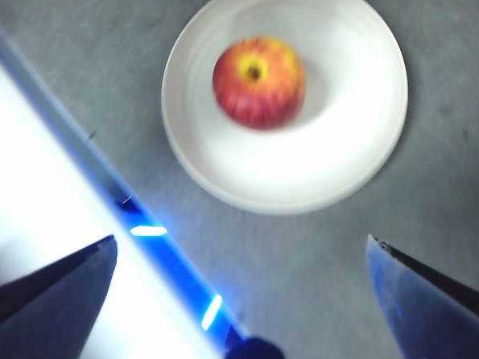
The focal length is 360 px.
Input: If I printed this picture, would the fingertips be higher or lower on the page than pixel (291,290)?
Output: Higher
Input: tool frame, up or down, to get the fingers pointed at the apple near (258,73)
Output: Up
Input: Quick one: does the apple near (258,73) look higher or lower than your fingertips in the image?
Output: Higher
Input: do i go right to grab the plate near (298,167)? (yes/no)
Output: Yes
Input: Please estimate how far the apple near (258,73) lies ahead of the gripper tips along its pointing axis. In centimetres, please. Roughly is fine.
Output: 15 centimetres
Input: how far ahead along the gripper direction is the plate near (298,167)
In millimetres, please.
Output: 175 millimetres
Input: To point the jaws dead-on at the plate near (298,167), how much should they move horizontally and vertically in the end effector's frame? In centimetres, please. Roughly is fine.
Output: Right: 4 centimetres and down: 3 centimetres
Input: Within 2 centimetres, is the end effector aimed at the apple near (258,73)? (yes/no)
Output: No
